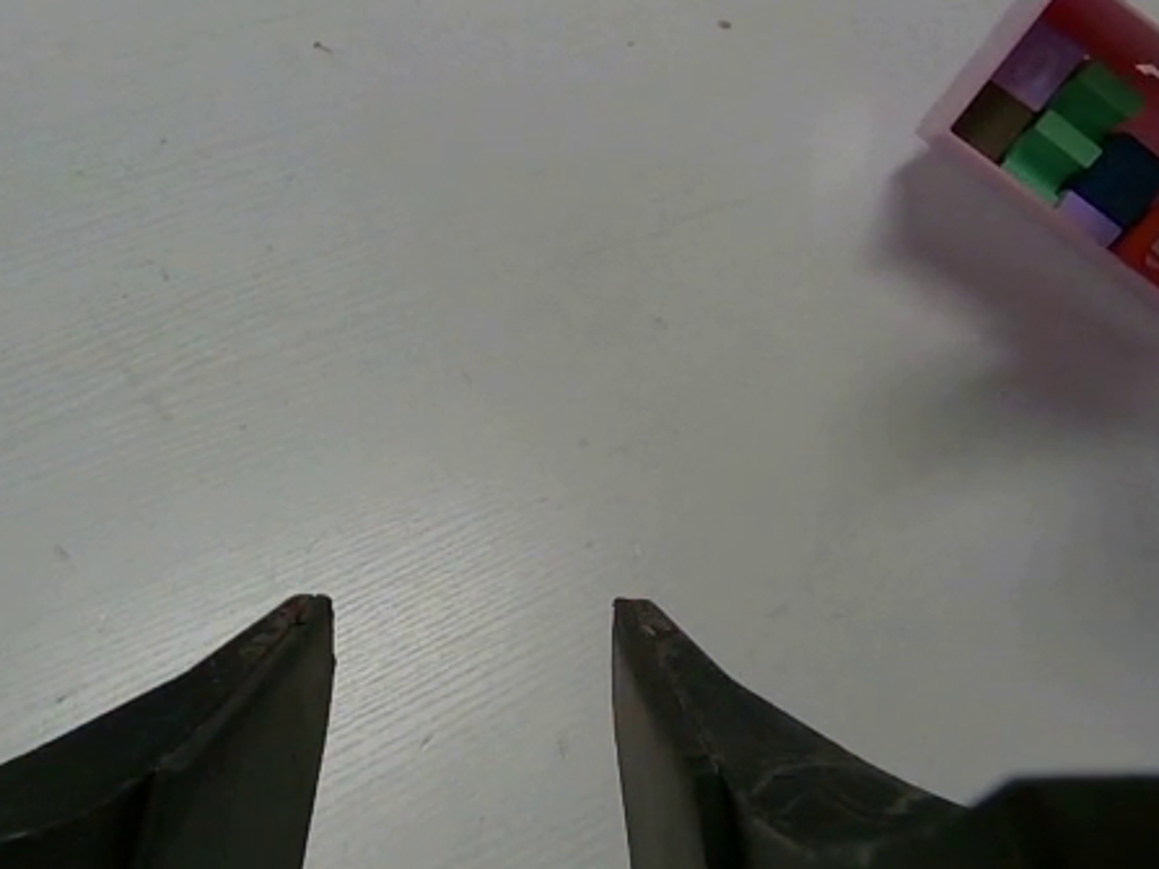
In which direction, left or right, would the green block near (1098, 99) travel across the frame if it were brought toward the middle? left
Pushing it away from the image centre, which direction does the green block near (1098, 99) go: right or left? right
